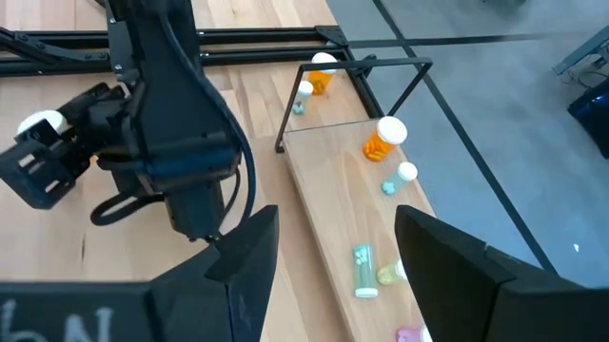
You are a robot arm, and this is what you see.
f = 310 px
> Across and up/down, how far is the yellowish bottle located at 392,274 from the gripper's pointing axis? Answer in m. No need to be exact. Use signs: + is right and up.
[0.11, -0.22]
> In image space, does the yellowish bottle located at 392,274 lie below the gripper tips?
Yep.
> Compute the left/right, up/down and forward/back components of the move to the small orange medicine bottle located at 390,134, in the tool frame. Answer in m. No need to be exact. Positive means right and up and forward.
[0.11, -0.06, 0.33]
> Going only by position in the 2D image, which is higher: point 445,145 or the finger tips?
Point 445,145.
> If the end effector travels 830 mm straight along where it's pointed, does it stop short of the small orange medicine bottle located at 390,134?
Nope.
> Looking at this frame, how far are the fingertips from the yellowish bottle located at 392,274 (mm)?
337
